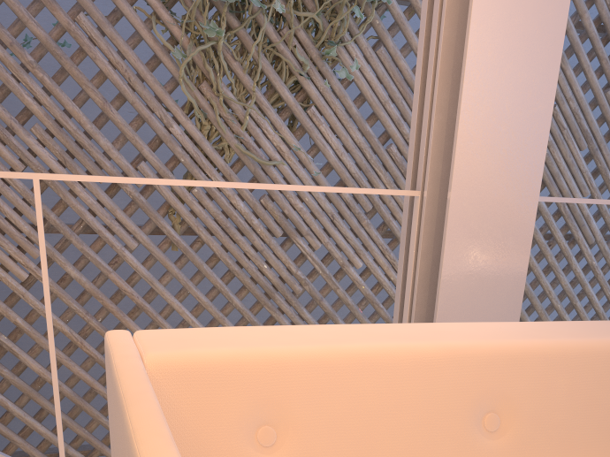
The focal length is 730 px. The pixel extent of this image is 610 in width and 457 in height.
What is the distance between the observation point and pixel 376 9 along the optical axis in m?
2.87

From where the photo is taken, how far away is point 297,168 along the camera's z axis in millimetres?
2729

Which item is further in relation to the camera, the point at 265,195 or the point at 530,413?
the point at 265,195

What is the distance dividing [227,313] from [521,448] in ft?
6.75

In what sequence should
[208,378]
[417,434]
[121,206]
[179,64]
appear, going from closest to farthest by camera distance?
[208,378] → [417,434] → [179,64] → [121,206]

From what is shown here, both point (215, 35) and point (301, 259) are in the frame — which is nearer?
point (215, 35)

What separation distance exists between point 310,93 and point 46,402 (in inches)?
53.8

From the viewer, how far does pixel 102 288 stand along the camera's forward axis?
3.92 metres

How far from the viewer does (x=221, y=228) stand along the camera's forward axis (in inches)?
108

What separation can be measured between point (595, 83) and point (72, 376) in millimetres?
2304

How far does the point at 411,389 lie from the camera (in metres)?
0.71

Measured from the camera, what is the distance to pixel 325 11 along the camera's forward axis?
2.76 metres

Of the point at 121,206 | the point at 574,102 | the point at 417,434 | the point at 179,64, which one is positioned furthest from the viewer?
the point at 121,206

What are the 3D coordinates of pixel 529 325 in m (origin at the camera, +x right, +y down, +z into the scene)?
(0.26, 0.11, 0.86)

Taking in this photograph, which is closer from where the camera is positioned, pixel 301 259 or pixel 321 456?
pixel 321 456

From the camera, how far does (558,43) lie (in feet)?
3.80

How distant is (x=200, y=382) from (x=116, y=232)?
1.91m

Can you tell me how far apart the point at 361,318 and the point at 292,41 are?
952 millimetres

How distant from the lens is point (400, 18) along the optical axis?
2.84m

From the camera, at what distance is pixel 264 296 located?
2717 millimetres

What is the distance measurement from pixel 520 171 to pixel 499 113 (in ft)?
0.29

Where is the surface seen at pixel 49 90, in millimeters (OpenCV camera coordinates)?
(-747, -373, 2406)

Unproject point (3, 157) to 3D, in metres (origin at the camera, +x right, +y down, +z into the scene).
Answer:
(-0.89, -0.19, 2.36)
